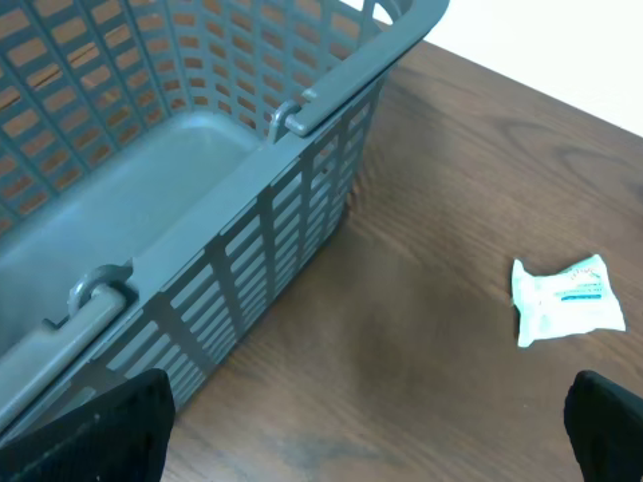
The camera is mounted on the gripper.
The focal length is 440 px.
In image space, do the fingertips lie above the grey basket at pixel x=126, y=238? No.
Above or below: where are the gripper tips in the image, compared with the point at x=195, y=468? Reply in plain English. The gripper tips appear above the point at x=195, y=468 in the image.
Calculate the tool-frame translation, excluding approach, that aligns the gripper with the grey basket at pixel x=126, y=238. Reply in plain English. It's 9.3 inches left and 4.4 inches down.
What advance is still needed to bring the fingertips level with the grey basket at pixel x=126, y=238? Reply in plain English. 12.3 inches or so.
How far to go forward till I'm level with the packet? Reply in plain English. Roughly 11.5 inches ahead of the tips.
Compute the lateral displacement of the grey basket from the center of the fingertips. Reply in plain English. Close to 9.3 inches left.
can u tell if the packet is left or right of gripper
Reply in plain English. Right, no doubt.
